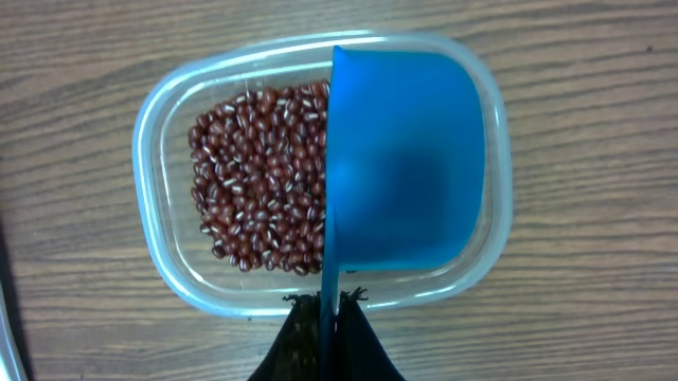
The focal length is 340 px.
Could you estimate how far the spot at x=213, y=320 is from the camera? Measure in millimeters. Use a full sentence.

The distance from the camera to the spot at x=213, y=320 is 232mm.

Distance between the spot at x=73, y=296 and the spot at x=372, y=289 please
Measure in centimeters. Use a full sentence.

Measured in 3D, the distance from the spot at x=73, y=296 to the spot at x=372, y=289 is 20.5cm.

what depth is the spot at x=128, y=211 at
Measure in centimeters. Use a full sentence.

The spot at x=128, y=211 sits 22.5cm from the camera.

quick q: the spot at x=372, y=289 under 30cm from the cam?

Yes

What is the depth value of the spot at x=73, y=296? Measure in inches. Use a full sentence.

The z-distance from the camera to the spot at x=73, y=296 is 9.2in.

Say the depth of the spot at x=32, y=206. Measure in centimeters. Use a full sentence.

The spot at x=32, y=206 sits 22.8cm from the camera.

